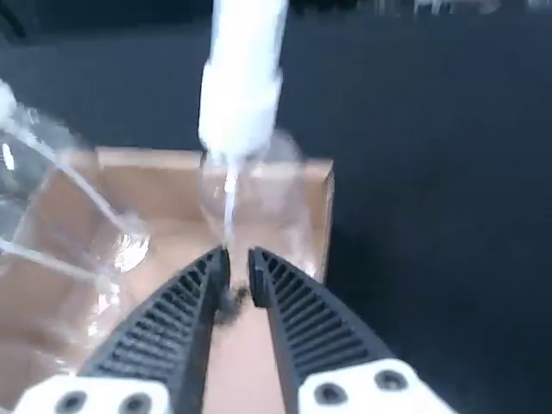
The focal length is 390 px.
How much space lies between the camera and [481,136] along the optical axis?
0.843 ft

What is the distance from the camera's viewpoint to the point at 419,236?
22.4 cm

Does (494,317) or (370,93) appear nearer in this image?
(494,317)

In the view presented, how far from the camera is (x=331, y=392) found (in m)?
0.077

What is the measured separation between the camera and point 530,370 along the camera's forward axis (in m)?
0.181

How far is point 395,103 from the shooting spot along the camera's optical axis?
11.30 inches

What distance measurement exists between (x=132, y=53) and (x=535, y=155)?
0.356 metres

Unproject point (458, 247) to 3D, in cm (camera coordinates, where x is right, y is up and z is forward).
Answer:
(10.3, -2.4, 21.7)

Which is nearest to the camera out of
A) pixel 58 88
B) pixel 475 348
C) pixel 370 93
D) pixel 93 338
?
pixel 475 348

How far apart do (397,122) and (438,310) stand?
13.5 cm

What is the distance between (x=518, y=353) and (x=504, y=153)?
0.402 ft

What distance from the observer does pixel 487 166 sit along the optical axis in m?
0.243

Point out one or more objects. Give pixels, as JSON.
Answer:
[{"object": "cardboard box", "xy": [328, 194]}, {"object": "capped bottle", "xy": [251, 198]}]

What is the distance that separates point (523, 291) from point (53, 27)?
87.5cm

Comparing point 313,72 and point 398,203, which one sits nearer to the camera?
point 398,203

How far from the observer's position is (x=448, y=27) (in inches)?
12.87

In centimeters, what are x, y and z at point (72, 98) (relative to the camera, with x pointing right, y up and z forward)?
(-18.5, 9.7, 36.6)

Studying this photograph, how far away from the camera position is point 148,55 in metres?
0.384
